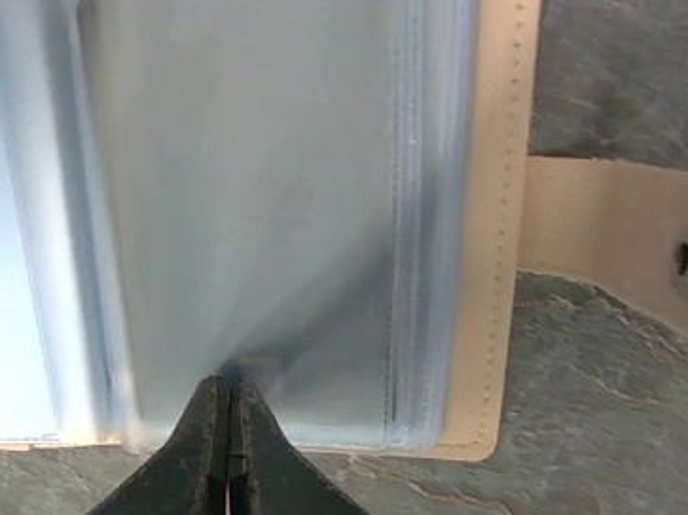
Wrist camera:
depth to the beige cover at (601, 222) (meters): 0.126
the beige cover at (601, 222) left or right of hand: right
